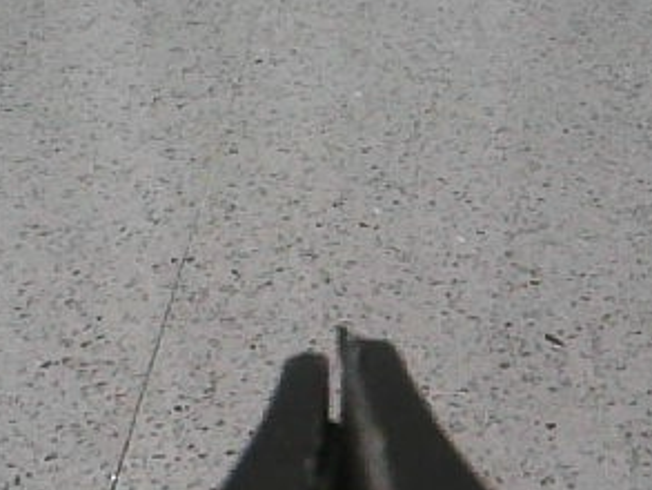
What's the z-distance of the point at (626, 384) from the camera?
0.336 m

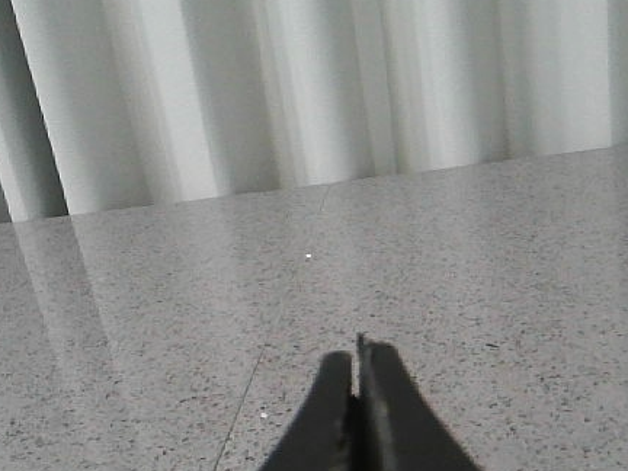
What's the z-distance of the point at (167, 87) from the camera?
0.712 m

